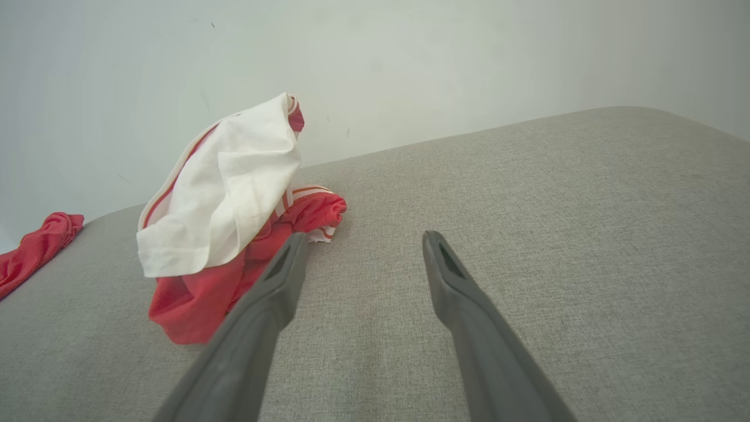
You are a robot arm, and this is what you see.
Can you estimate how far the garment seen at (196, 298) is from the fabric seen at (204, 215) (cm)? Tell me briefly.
distance from the fabric seen at (204, 215) to the garment seen at (196, 298) is roughly 5.3 centimeters
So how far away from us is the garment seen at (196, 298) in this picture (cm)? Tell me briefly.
In this image, the depth of the garment seen at (196, 298) is roughly 18.0 centimeters.
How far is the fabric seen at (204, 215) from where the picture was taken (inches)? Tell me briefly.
The camera sees the fabric seen at (204, 215) at a depth of 7.3 inches.
